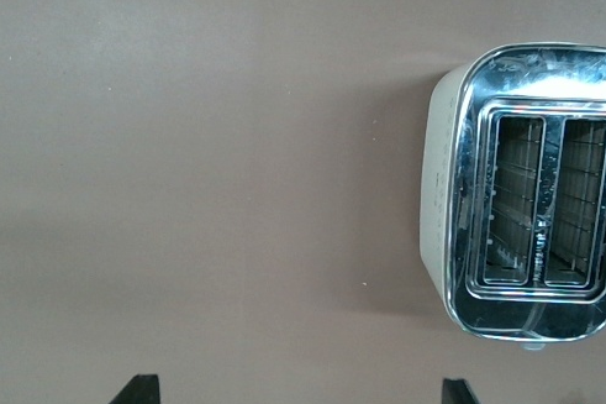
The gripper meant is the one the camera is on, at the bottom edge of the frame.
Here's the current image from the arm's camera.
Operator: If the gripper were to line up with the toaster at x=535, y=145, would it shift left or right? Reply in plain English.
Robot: Right, that's it.
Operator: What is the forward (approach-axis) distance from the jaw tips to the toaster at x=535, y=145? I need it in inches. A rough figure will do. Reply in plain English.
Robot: About 10 in, forward only.
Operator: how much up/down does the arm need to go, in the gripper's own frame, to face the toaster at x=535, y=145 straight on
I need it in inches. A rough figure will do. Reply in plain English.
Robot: About 4 in up.
